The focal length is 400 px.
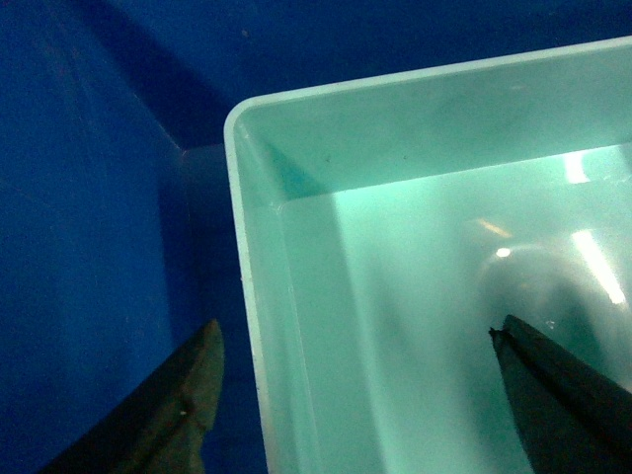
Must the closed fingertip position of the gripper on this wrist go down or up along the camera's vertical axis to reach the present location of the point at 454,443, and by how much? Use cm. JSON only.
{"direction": "down", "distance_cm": 8.5}

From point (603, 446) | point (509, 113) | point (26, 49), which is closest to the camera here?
point (603, 446)

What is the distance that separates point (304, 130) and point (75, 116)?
0.091m

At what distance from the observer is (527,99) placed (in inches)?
7.41

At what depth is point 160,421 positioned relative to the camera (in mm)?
68

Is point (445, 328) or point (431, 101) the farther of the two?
point (445, 328)

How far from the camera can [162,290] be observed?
196mm

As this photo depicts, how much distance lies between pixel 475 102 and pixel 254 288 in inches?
5.18

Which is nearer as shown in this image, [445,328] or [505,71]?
[505,71]

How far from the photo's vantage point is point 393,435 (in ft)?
0.713

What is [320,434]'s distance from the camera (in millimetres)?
224

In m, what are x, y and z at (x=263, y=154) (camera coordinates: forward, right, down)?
(0.198, -0.031, -0.045)

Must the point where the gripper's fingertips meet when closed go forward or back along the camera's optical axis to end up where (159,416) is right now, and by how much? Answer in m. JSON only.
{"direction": "back", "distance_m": 0.032}

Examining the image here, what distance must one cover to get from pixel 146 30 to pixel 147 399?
167mm

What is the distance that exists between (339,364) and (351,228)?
7.9 cm

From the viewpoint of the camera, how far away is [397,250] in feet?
0.780

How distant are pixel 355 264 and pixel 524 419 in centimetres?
15.3

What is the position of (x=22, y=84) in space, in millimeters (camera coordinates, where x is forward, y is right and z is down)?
(142, -108, -57)

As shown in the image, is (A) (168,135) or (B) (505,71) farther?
(A) (168,135)

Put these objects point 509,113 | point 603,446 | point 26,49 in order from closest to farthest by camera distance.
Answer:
1. point 603,446
2. point 26,49
3. point 509,113

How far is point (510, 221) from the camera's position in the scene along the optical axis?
24.2 centimetres

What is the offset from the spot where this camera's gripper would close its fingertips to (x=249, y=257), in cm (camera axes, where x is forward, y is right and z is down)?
(3.7, -3.5, -1.9)

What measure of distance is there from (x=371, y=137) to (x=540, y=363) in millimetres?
143

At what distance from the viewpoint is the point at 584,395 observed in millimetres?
74

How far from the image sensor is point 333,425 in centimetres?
21.9

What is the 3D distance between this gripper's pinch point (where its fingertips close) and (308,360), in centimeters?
13.6

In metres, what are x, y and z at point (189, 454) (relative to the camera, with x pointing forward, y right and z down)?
(0.081, -0.028, 0.042)
